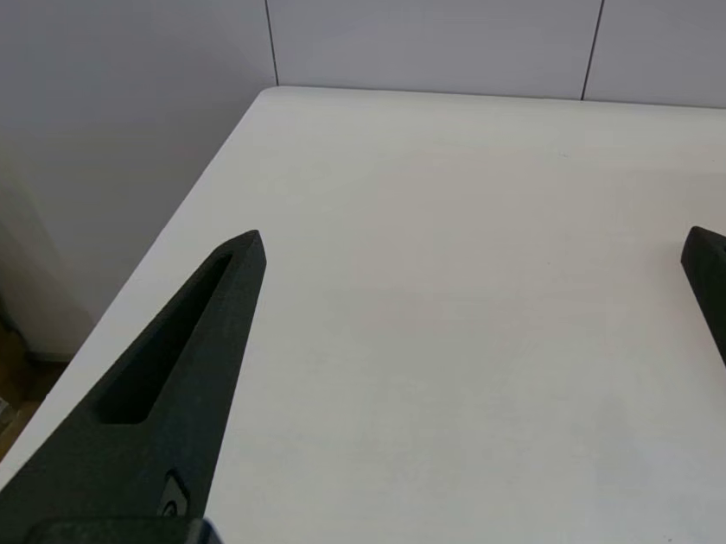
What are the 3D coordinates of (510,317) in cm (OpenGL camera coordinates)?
(10.8, -3.3, -39.8)

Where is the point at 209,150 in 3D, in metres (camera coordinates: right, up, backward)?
(-0.206, 0.167, -0.799)

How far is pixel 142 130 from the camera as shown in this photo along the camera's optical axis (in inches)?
31.15

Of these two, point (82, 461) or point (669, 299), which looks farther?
point (669, 299)

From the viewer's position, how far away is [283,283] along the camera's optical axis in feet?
1.419

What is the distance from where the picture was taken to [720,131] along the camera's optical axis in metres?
0.623

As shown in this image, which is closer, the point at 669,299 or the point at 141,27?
the point at 669,299

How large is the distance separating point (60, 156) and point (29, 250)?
0.709 feet

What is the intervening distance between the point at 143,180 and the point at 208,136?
133 millimetres

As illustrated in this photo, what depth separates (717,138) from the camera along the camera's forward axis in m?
0.608

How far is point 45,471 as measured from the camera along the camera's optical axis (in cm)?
7.1

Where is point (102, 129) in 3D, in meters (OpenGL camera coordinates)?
(-0.343, 0.191, -0.798)

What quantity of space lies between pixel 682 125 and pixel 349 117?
0.405 meters

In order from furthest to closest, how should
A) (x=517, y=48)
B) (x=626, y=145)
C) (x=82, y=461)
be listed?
(x=517, y=48) → (x=626, y=145) → (x=82, y=461)

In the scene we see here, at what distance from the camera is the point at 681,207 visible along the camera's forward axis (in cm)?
50.2

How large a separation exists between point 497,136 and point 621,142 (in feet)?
0.473

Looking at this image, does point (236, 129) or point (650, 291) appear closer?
point (650, 291)

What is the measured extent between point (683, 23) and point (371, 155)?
0.408 metres

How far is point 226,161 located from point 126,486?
1.728 feet

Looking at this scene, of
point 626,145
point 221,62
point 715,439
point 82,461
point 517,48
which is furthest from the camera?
point 221,62

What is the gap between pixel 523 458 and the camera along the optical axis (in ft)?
1.026

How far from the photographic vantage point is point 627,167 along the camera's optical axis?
1.825 ft

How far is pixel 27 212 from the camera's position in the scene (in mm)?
919
